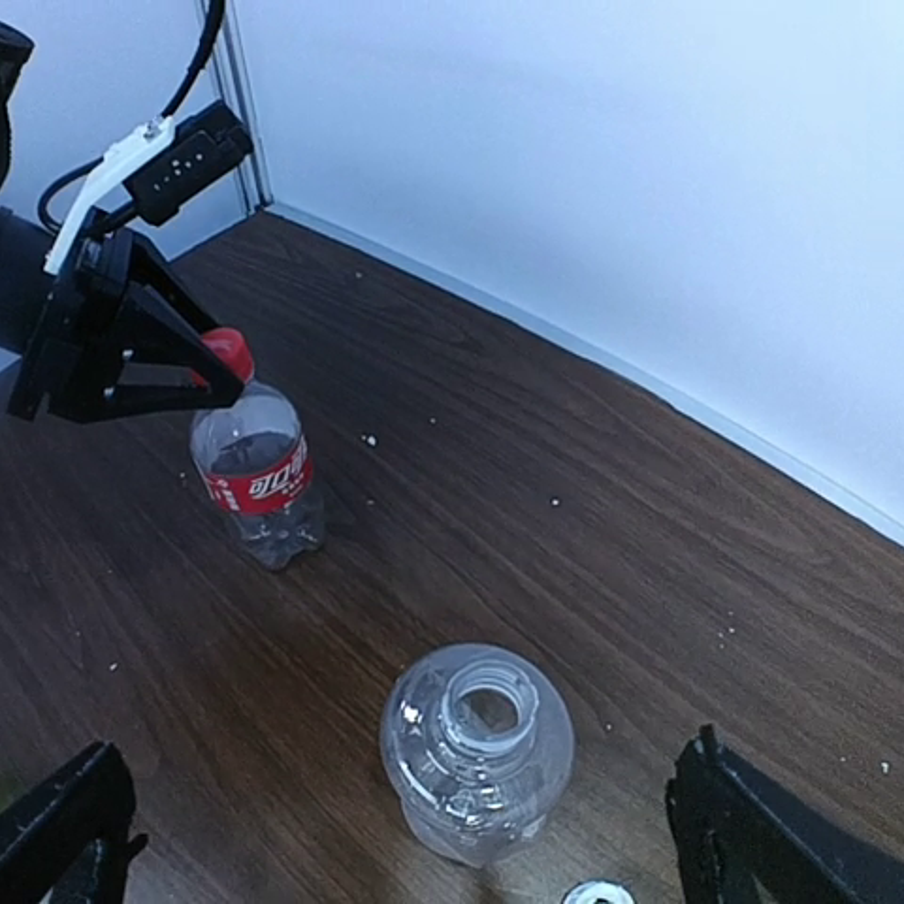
<question>If both were the same real size, which would look smaller in the photo: the red cap @ 226,343 or the bottle @ 479,744?</question>
<answer>The red cap.</answer>
<question>Which way, right or left, should the robot turn its wrist to bring the red cap @ 226,343 to the middle of the picture?</question>
<answer>Left.</answer>
<question>If the true camera distance of the red cap @ 226,343 were mistakenly recorded as the distance of the bottle @ 479,744, would the recorded value for the bottle @ 479,744 be too high or too low?</question>
<answer>Too high.</answer>
<question>To find the red cap @ 226,343 in the image after spotting the bottle @ 479,744, should I look right or left?</question>
<answer>Left.</answer>
<question>If pixels are streamed from the bottom row upward, does the bottle @ 479,744 arrive before the red cap @ 226,343?</question>
<answer>Yes.</answer>
